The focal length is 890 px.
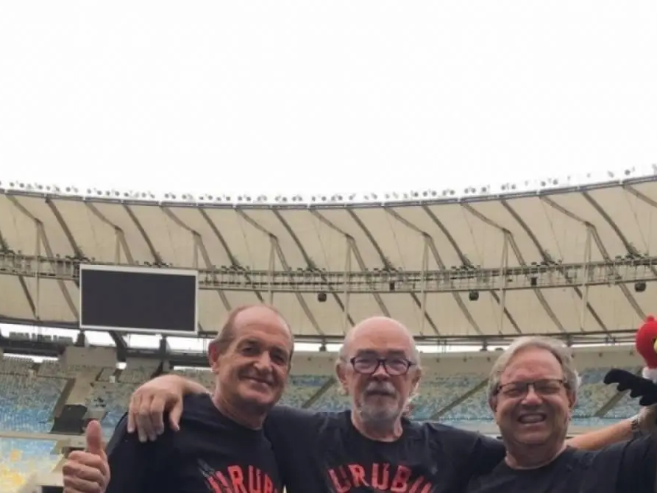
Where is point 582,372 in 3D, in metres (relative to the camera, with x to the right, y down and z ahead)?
(8.20, 4.08, 28.61)

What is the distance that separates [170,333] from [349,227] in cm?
642

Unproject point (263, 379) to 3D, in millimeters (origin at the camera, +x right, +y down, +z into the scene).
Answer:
(-257, 521, 3503)

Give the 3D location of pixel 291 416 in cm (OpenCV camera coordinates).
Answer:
(-16, 74, 391)

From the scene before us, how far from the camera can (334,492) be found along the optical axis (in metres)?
3.55

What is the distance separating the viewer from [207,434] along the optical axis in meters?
3.55

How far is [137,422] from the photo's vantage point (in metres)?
3.41

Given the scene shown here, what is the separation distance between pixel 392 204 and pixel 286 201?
10.7 feet

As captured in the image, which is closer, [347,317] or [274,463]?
[274,463]

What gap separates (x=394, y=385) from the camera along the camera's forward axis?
3619mm

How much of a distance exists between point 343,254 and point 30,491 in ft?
39.5

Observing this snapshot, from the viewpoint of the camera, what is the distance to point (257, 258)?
3005cm

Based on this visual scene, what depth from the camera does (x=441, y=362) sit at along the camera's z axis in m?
30.6

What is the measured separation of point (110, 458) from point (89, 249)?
89.0ft

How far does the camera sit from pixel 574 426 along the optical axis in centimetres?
2523

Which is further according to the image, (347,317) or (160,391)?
(347,317)

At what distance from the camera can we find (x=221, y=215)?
2790 centimetres

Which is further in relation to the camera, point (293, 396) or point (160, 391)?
point (293, 396)

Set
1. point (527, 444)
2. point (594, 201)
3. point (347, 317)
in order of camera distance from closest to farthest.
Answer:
1. point (527, 444)
2. point (594, 201)
3. point (347, 317)

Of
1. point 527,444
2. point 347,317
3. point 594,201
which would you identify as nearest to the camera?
point 527,444

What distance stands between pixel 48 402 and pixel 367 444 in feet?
89.7

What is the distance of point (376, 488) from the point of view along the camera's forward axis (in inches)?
139

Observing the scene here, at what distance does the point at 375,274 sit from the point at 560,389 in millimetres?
26179
